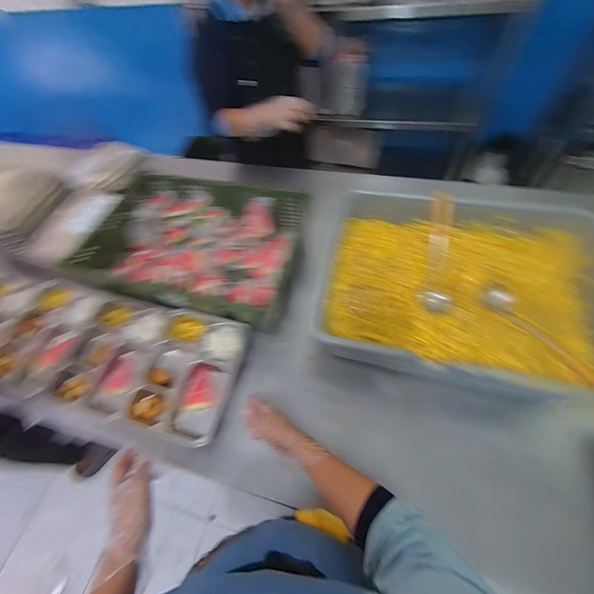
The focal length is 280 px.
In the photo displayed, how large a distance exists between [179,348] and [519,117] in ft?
6.962

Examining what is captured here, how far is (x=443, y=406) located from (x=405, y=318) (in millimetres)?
200

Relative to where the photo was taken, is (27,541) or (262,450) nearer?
(262,450)

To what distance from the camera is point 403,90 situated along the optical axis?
156.9 centimetres

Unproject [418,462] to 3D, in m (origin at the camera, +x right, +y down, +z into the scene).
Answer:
(0.253, 0.345, 0.583)

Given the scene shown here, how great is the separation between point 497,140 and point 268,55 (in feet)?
4.931

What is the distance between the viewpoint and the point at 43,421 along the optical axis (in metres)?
1.283

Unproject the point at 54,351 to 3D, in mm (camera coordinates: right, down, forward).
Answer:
(-619, 140, 716)

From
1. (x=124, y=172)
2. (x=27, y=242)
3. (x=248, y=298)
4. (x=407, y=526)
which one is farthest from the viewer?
(x=124, y=172)

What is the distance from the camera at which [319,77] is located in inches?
59.46

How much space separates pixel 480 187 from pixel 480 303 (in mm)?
1287

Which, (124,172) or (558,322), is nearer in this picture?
(558,322)

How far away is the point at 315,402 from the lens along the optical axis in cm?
68.2

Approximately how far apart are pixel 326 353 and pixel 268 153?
50.34 inches

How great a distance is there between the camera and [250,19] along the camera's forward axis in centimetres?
91.7

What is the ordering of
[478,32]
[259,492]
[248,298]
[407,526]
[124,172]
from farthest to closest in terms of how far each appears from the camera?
[478,32] → [124,172] → [248,298] → [259,492] → [407,526]

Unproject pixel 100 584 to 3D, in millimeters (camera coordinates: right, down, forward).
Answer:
(-265, 387, 377)

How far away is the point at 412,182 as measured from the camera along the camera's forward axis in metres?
1.337

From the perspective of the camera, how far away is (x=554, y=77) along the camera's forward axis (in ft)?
4.592

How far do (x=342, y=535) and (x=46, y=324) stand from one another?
2.864 feet

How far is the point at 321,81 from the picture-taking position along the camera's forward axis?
152.3 centimetres

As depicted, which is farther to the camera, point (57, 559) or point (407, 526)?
point (57, 559)

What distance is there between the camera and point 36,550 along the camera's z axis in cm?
119.6
